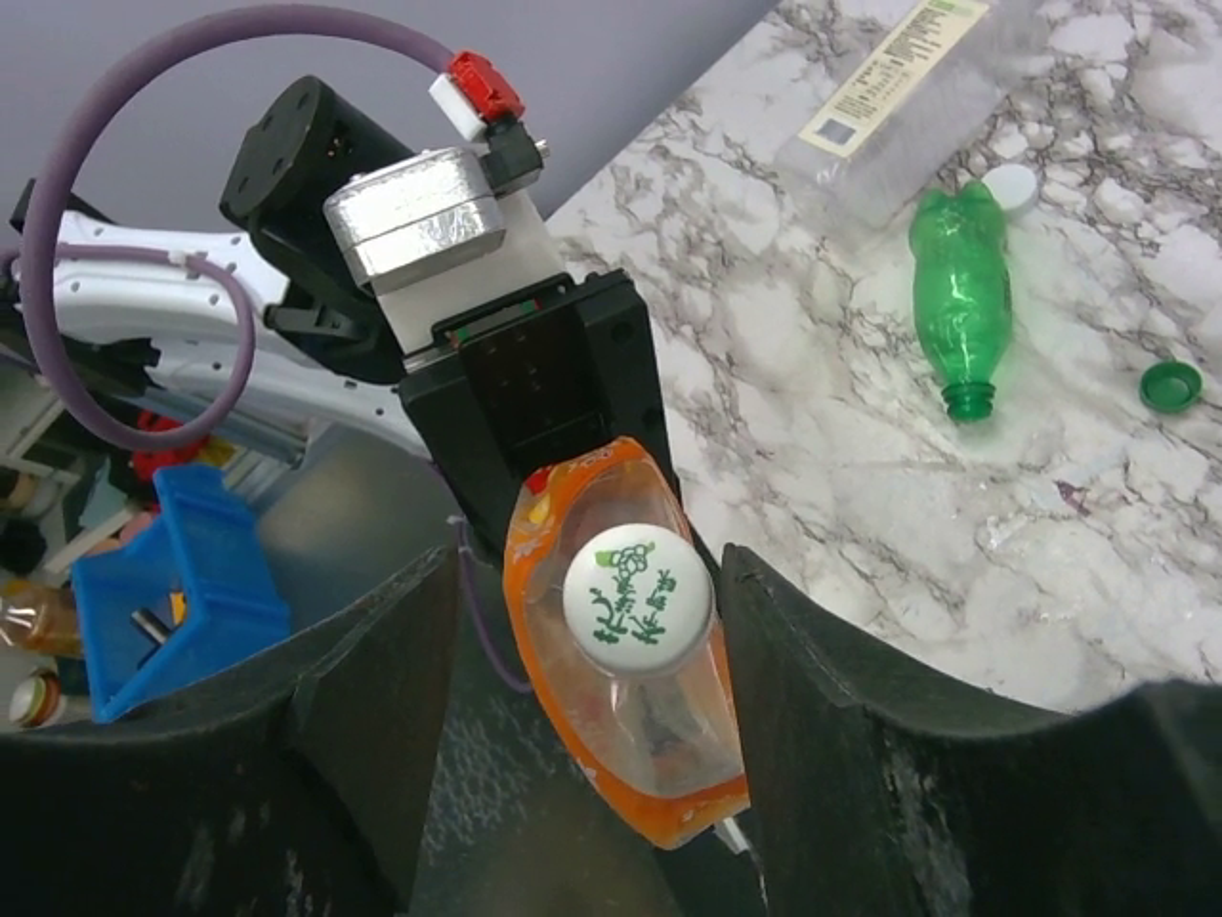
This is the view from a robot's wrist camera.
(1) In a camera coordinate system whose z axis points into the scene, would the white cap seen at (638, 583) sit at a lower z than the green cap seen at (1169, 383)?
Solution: yes
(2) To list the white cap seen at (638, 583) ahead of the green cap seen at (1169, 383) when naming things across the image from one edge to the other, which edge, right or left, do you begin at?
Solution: left
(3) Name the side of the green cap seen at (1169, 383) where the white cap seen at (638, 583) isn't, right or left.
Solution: right
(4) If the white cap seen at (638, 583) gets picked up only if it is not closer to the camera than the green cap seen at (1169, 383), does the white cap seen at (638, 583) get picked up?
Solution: no
